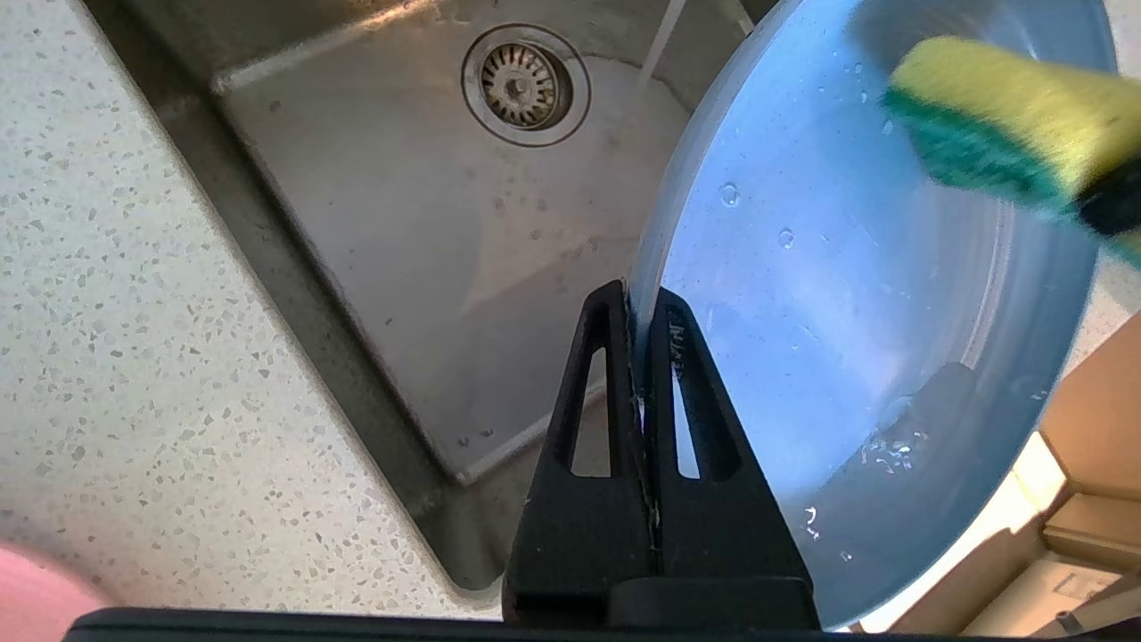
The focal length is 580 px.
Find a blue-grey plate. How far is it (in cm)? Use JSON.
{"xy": [885, 292], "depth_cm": 19.5}
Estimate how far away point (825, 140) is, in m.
0.16
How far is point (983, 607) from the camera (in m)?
1.23
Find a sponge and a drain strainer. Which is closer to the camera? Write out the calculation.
Sponge: at (1055, 166), depth ≈ 13.6 cm
Drain strainer: at (524, 72), depth ≈ 52.5 cm
Comparison: 13.6 < 52.5
Closer: sponge
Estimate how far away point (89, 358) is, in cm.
22.6
